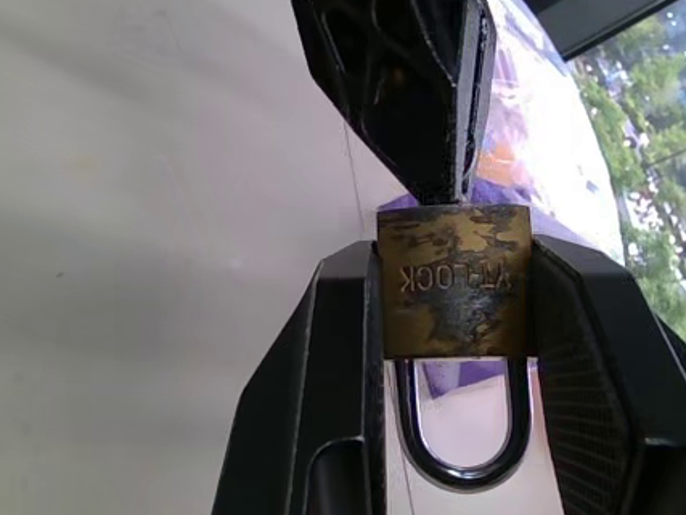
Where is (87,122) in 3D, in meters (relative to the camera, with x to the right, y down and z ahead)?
(-0.097, -0.051, 0.239)

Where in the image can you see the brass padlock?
(453, 283)

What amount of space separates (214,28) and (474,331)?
11.16 inches

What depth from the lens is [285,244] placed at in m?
0.298

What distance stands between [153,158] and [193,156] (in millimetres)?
22

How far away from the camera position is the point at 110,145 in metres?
0.243

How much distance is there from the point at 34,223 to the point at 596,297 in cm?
18.7

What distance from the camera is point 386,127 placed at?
0.096 metres

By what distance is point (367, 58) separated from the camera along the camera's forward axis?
93 millimetres

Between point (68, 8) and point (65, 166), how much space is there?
78mm

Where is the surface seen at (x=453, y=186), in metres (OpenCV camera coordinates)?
(0.017, -0.011, 0.095)

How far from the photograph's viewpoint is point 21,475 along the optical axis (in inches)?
6.86

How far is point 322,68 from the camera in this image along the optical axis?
102 millimetres

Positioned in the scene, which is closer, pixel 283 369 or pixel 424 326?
pixel 283 369

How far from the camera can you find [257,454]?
0.200 feet

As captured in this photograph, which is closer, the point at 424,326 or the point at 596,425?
the point at 596,425

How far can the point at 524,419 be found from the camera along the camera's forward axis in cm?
9.9

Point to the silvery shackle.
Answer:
(457, 443)

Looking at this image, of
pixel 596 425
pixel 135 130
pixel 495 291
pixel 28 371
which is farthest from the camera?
pixel 135 130
